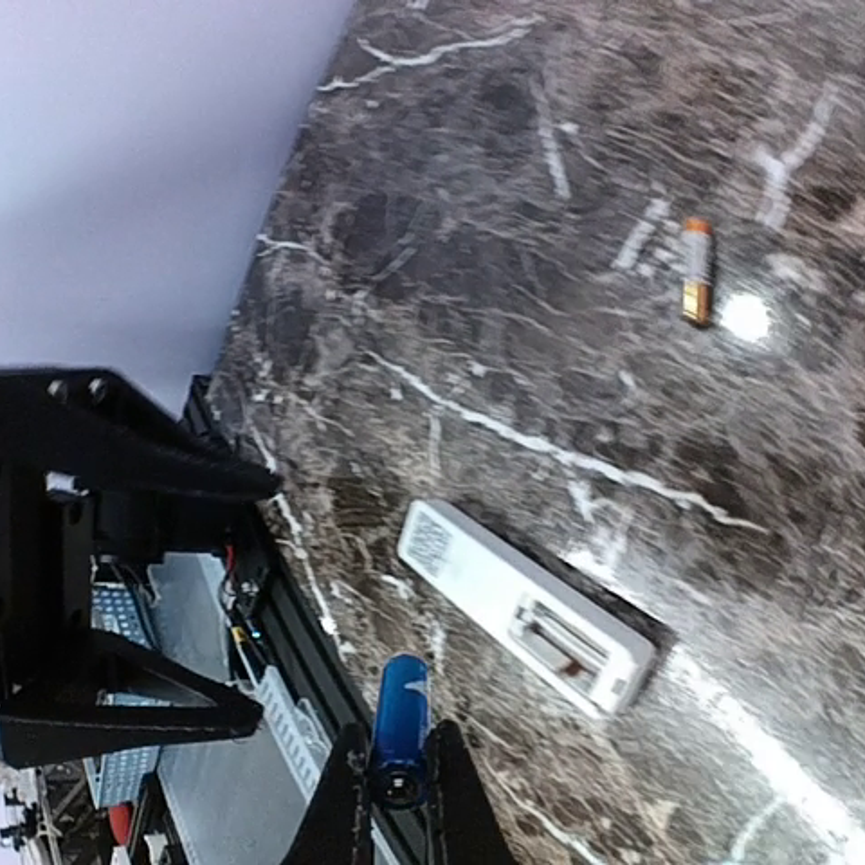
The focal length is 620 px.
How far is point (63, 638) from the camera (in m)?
0.184
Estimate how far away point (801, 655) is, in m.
0.177
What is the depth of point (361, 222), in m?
0.440
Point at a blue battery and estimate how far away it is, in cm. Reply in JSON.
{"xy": [399, 718], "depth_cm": 10.3}
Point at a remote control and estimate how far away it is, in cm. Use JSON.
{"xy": [521, 604], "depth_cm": 26.2}
